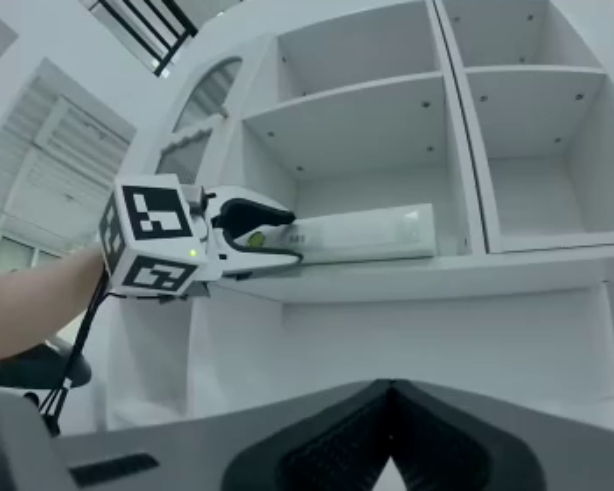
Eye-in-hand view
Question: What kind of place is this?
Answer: It is an indoor space with a large white shelving unit.

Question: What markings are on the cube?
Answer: It has black and white square fiducial marker patterns.

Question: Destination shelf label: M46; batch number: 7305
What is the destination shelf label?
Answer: M46

Question: Where along the depth axis is the box seen at column 372, row 228, counting from the camera in inches? Roughly is fine.
Answer: About 11 inches from the camera.

Question: Tell me the distance from the viewpoint to the spot at pixel column 572, row 416. Give it in inches. Roughly is fine.
Answer: That's 11 inches.

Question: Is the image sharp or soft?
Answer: Somewhat soft and blurry

